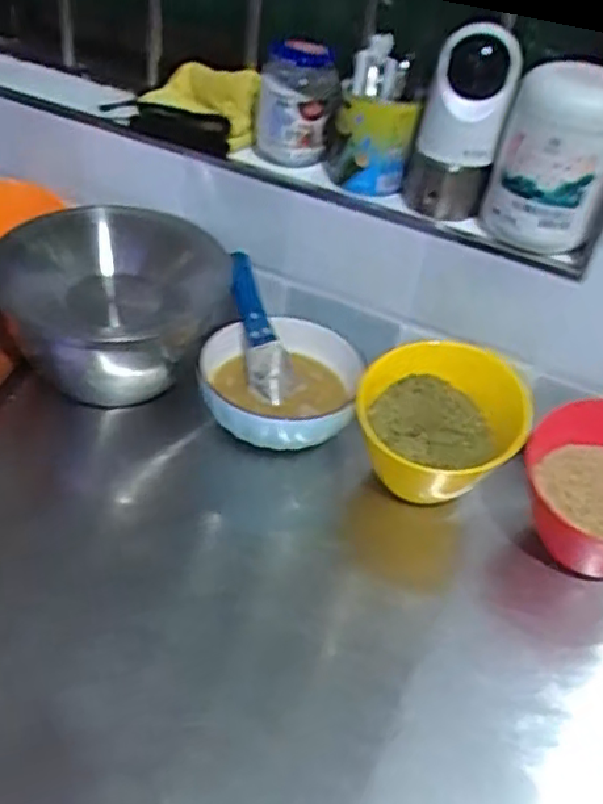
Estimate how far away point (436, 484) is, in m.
0.754
